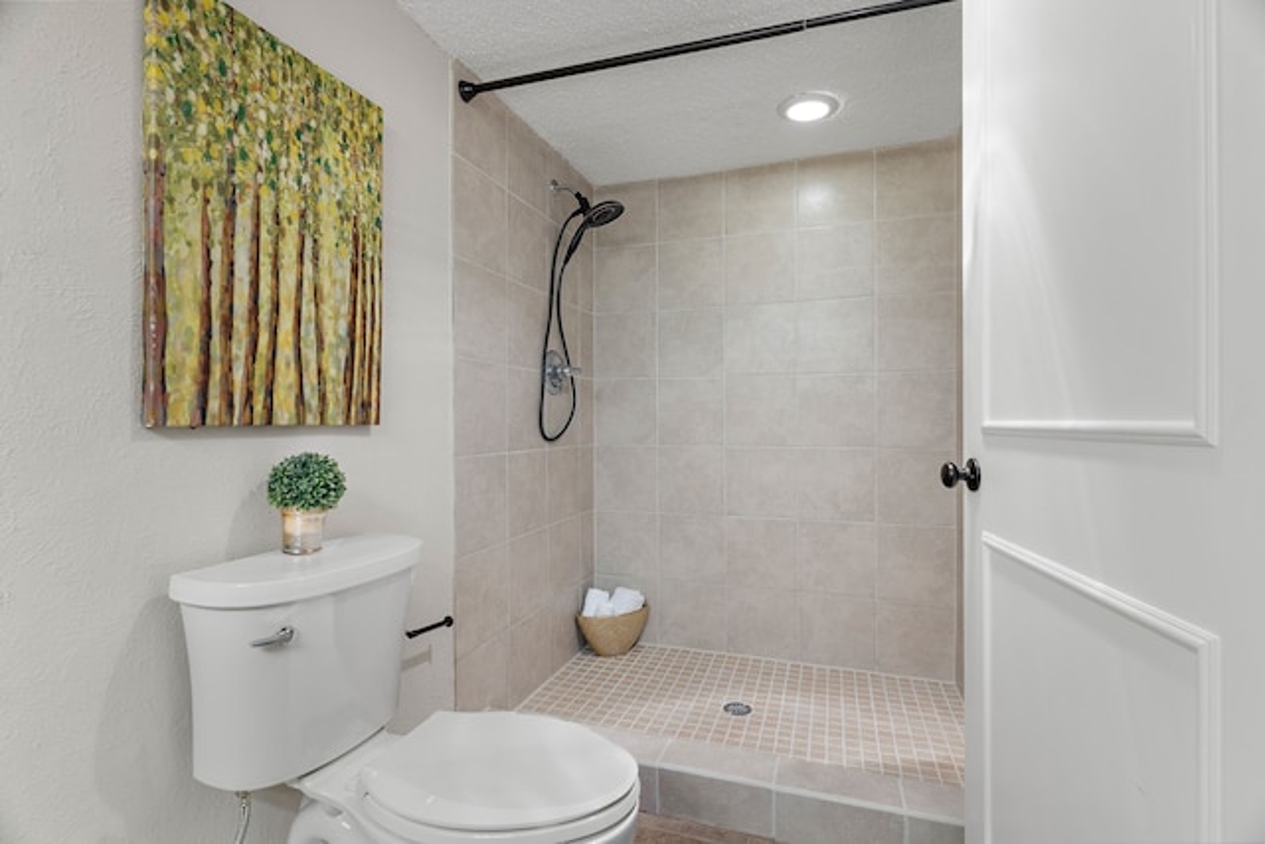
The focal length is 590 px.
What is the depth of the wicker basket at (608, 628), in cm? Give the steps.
Endpoints: (575, 624), (649, 613)
Actual size ≈ 30.0 cm
Size in pixels = √((649 - 575)² + (624 - 613)²) = 75 px
Depth = focal length × actual size / size in pixels = 590 × 30.0 / 75 = 236.0 cm
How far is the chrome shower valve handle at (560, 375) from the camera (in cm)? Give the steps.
Endpoints: (555, 349), (555, 395)
Actual size ≈ 17.5 cm
Size in pixels = 395 - 349 = 46 px
Depth = focal length × actual size / size in pixels = 590 × 17.5 / 46 = 224.5 cm
